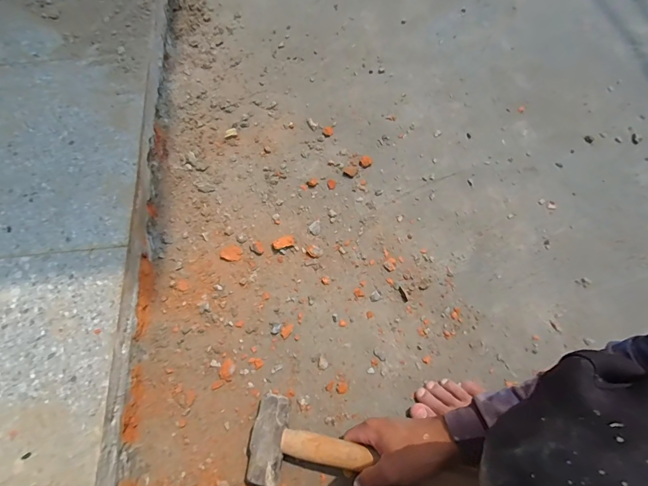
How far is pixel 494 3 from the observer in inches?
36.23

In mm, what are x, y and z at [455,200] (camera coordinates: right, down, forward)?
(225, -74, 669)

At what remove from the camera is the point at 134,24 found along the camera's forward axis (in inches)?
26.61

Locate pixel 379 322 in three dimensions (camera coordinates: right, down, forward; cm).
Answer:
(8.0, 11.9, 56.4)

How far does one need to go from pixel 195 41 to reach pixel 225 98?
0.19m

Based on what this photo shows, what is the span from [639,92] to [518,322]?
0.61 m

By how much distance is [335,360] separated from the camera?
53.5cm

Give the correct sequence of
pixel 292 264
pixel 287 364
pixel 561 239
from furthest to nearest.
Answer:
pixel 561 239, pixel 292 264, pixel 287 364

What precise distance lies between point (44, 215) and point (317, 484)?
540 mm

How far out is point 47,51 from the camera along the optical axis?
641 millimetres

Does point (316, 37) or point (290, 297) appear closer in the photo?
point (290, 297)

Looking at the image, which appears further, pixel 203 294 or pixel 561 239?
pixel 561 239

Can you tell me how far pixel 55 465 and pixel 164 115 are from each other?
59.7 centimetres

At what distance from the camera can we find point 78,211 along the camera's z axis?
0.51 metres

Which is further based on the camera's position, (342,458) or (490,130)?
(490,130)

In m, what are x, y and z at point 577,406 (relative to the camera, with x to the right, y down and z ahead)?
(0.105, 0.069, 0.167)

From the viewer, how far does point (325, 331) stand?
552 millimetres

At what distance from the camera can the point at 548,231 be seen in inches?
26.27

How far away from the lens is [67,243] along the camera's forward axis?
1.601ft

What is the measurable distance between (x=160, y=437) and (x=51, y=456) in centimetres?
13.0

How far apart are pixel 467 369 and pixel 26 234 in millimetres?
668

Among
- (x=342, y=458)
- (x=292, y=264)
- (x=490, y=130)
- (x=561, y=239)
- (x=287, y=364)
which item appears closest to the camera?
(x=342, y=458)

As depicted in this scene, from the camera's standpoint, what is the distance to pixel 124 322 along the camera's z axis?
18.31 inches
